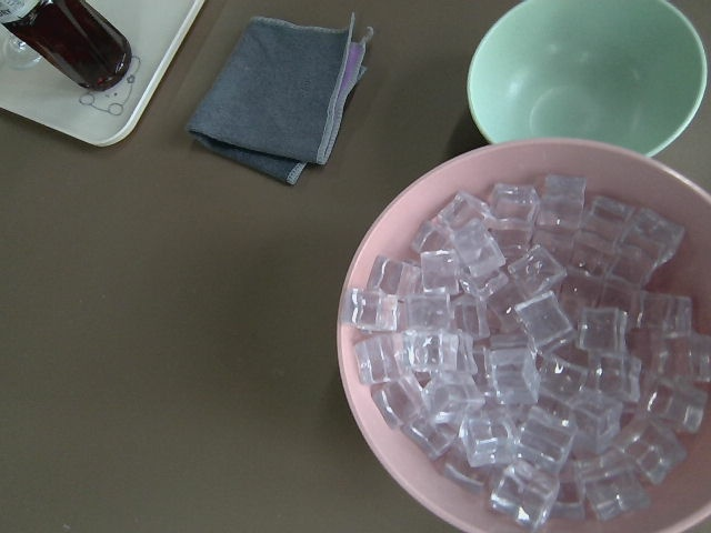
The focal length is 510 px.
Need the farther of the spot at pixel column 232, row 358 and the spot at pixel column 568, row 409 from the camera. -> the spot at pixel column 232, row 358
Need the farther of the spot at pixel column 582, row 338 and the spot at pixel column 106, row 489 from the camera. -> the spot at pixel column 106, row 489
Need the farther of the spot at pixel column 350, row 508 and the spot at pixel column 84, row 402 from the camera. -> the spot at pixel column 84, row 402
